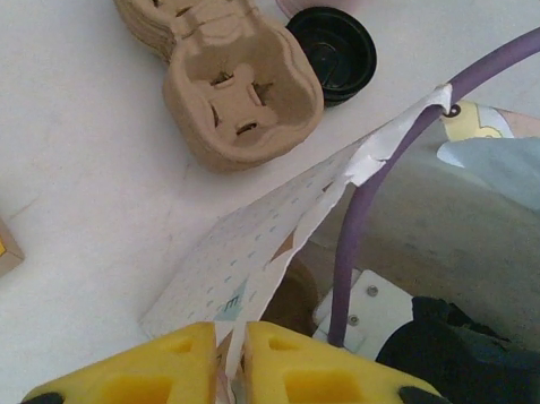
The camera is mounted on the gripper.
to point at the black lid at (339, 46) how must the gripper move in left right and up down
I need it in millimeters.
right 106 / up 3
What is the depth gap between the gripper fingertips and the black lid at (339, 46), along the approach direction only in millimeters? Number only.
364
